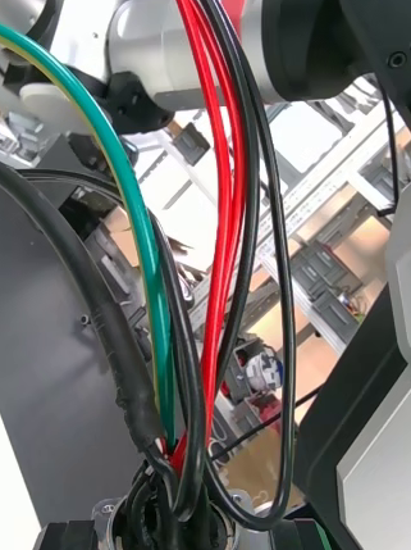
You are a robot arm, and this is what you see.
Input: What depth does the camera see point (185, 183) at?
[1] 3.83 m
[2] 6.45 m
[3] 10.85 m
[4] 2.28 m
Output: 1
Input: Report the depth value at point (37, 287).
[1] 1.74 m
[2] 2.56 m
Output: 2
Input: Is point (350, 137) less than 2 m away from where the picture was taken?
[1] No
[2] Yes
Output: 1
